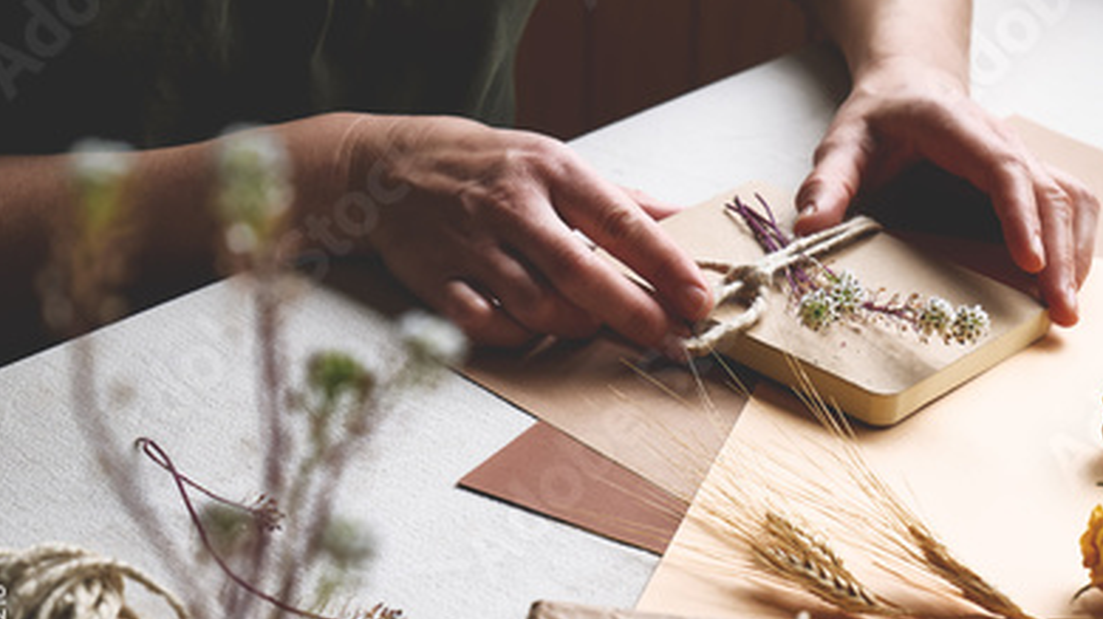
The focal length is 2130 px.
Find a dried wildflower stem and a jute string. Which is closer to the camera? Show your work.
Dried wildflower stem: at (219, 558), depth ~ 68.8 cm
Jute string: at (762, 278), depth ~ 88.3 cm
Comparison: 68.8 < 88.3
Closer to the camera: dried wildflower stem
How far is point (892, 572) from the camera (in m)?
0.777
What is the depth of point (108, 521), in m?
0.780
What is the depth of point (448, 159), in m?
0.915
